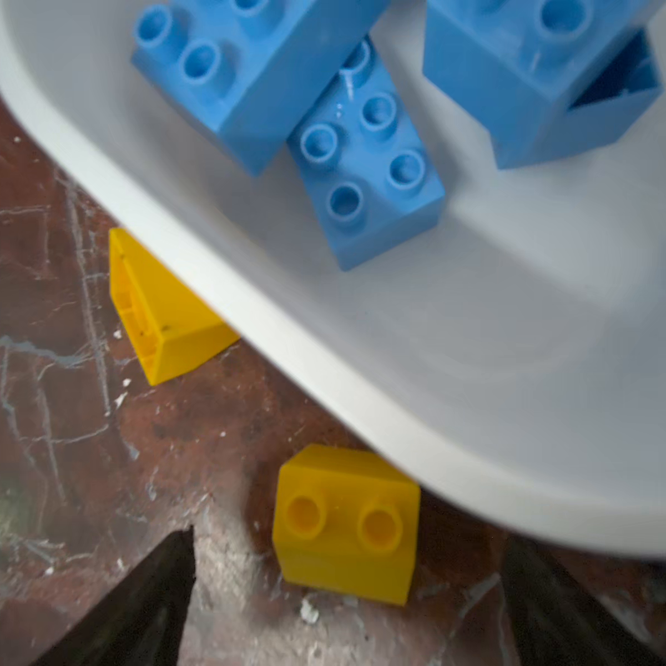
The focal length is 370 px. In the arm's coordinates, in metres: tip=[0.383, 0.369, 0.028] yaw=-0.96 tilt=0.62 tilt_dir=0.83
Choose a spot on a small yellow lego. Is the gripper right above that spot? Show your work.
Small yellow lego: at (347, 503)
Spot straight below the gripper: (345, 549)
Offset right in the picture ≈ 0.002 m
Offset up in the picture ≈ 0.013 m
Picture right, in the arm's axes = (cos(yaw), sin(yaw)) = (cos(-0.96), sin(-0.96)) = (0.574, -0.819)
Picture up, in the arm's axes = (-sin(yaw), cos(yaw)) = (0.819, 0.574)
Move = offset right × picture right + offset up × picture up = 0.002 × (0.574, -0.819) + 0.013 × (0.819, 0.574) = (0.012, 0.006) m
Goal = tip + move = (0.383, 0.369) + (0.012, 0.006) = (0.395, 0.375) m
Length of the move = √(0.012² + 0.006²) = 0.013 m
Lined up (within 0.02 m)? 0.013 < 0.02, so yes
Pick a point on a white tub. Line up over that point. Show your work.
White tub: at (602, 322)
Spot straight below the gripper: (345, 549)
Offset right in the picture ≈ 0.066 m
Offset up in the picture ≈ 0.054 m
Picture right, in the arm's axes = (cos(yaw), sin(yaw)) = (cos(-0.96), sin(-0.96)) = (0.574, -0.819)
Picture up, in the arm's axes = (-sin(yaw), cos(yaw)) = (0.819, 0.574)
Move = offset right × picture right + offset up × picture up = 0.066 × (0.574, -0.819) + 0.054 × (0.819, 0.574) = (0.082, -0.023) m
Goal = tip + move = (0.383, 0.369) + (0.082, -0.023) = (0.465, 0.346) m
Length of the move = √(0.082² + (-0.023)²) = 0.085 m
Lined up to begin with (within 0.02 m)? 0.085 ≥ 0.02, so no
